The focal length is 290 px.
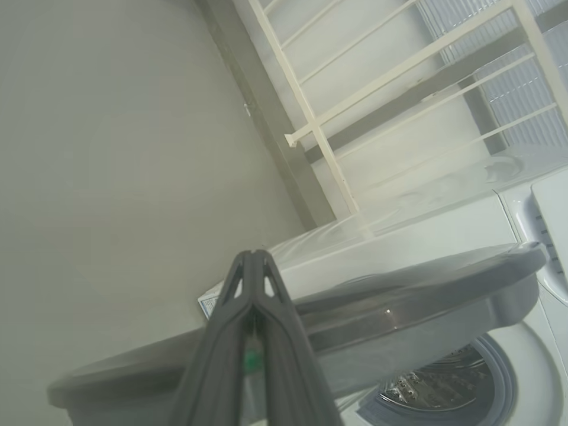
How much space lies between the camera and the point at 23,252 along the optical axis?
45.5 cm

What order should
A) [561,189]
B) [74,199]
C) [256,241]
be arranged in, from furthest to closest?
[256,241], [74,199], [561,189]

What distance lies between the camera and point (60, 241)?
1.672 feet

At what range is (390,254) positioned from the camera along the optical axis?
0.492 m

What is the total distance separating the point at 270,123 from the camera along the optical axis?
4.169 ft

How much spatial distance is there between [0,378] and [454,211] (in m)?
0.704

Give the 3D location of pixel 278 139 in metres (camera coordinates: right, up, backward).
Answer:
(-0.024, 0.329, -1.290)

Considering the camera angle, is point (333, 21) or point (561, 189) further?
point (333, 21)

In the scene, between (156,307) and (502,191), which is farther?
(156,307)

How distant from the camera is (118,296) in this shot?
0.563 metres

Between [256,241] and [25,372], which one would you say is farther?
[256,241]

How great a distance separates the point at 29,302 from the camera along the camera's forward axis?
1.443ft

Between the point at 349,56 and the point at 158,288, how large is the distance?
1.036m

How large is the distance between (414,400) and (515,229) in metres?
0.422

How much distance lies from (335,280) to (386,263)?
0.094 meters

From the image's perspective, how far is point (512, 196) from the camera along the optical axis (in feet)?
1.299

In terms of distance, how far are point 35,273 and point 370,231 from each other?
1.955 ft

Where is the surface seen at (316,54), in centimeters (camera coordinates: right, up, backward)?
(13.0, 63.5, -115.0)

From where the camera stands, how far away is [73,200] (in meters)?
0.555

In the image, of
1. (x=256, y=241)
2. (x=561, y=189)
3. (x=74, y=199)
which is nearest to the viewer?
(x=561, y=189)

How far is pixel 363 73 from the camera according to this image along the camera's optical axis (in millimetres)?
1090

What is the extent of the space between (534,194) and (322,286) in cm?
33.8

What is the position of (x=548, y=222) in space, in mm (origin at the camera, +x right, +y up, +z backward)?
(334, -12, -379)
